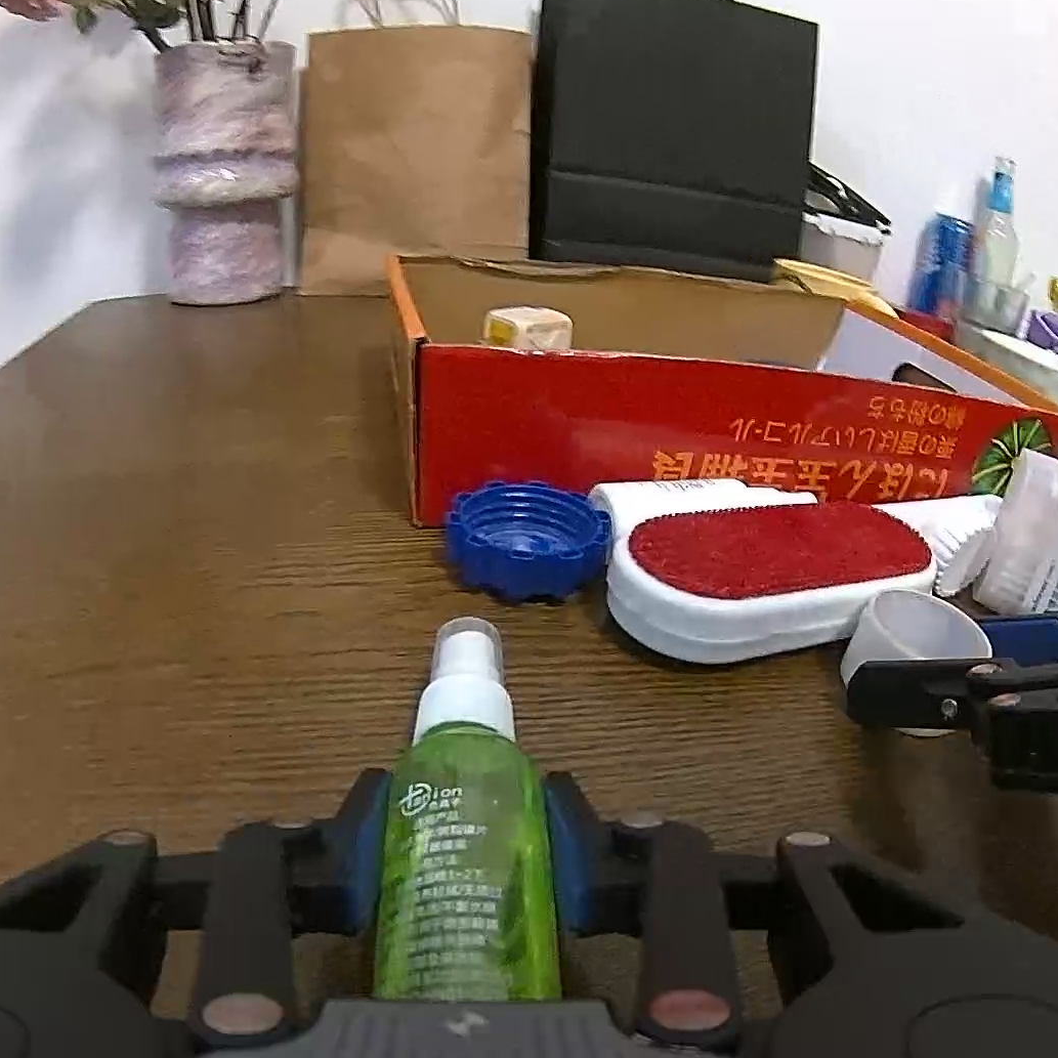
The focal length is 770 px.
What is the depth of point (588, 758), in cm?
19.4
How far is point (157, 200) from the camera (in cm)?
55.7
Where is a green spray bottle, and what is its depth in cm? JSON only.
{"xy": [467, 883], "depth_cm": 10.9}
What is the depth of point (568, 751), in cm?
19.6
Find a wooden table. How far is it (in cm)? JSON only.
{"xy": [115, 586], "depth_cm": 24.6}
